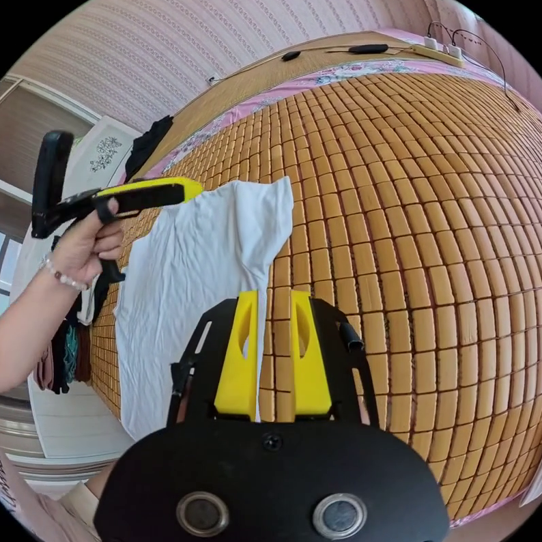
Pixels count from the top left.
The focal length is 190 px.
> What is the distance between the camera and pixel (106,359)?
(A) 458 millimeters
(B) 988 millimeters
A
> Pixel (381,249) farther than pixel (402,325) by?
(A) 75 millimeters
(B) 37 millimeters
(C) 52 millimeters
B
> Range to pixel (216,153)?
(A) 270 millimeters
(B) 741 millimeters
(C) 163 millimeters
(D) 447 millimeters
D
